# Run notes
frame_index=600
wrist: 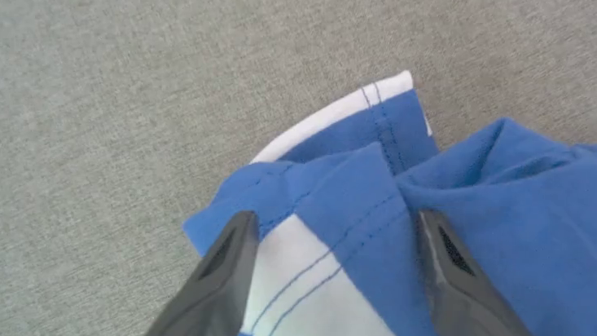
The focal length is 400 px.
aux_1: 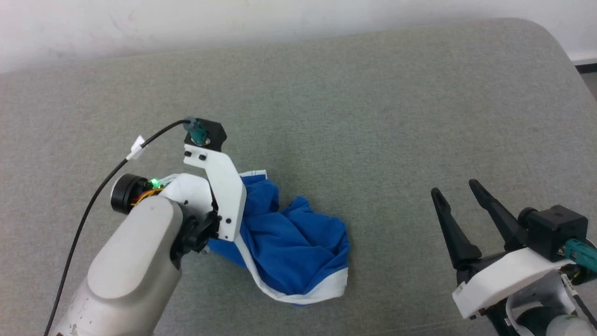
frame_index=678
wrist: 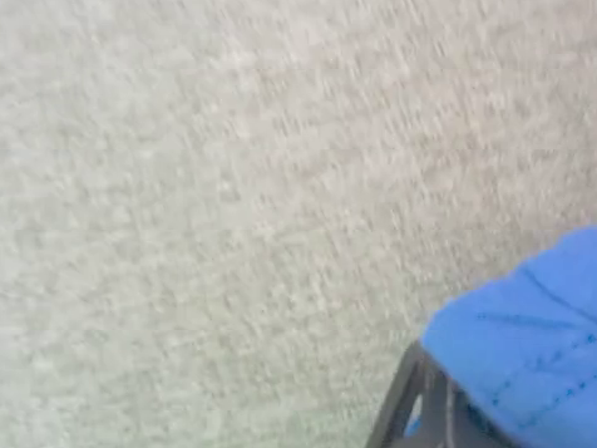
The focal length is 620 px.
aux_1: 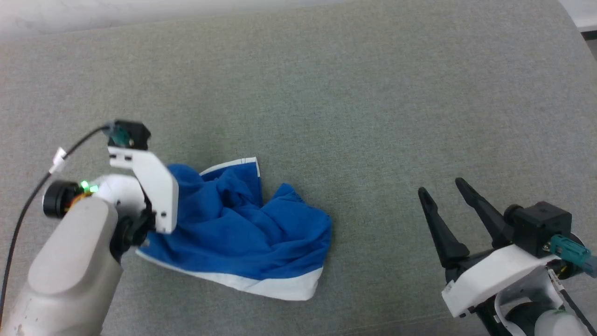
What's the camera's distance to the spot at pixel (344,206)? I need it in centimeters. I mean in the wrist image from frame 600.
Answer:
10.4
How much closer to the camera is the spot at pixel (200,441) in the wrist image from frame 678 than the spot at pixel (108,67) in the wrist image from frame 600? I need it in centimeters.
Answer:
6.5
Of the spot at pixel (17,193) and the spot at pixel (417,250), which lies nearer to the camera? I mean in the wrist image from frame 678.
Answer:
spot at pixel (417,250)
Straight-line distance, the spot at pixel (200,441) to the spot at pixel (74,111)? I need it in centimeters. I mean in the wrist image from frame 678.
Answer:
7.0
